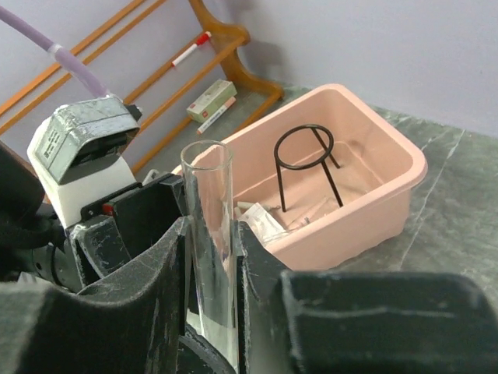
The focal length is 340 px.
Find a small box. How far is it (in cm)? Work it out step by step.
Pixel: (220, 91)
Edges: (191, 118), (231, 83)
Apparent size = sqrt((231 - 191)^2 + (118 - 83)^2) = 53 px
True size: about 12.5 cm
Distance from the camera = focal length * true size / apparent size = 340 * 12.5 / 53 = 80.2 cm
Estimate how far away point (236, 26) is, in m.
0.675
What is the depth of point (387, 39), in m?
0.508
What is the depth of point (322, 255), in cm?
42.3
